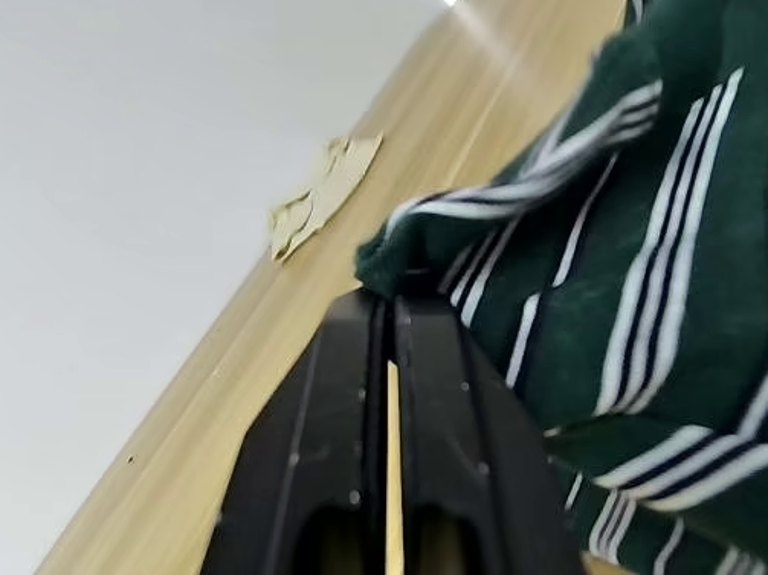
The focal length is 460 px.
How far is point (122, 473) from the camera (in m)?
0.52
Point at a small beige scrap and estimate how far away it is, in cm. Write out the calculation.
Location: (301, 215)
Opposite edges: (270, 248), (365, 139)
Apparent span = sqrt((365 - 270)**2 + (248 - 139)**2) = 145 px
Actual span ~ 21.5 cm
Distance from the camera = focal length * actual span / apparent span = 460 * 21.5 / 145 = 68.2 cm
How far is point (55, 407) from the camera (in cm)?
53.9
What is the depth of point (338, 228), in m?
0.53
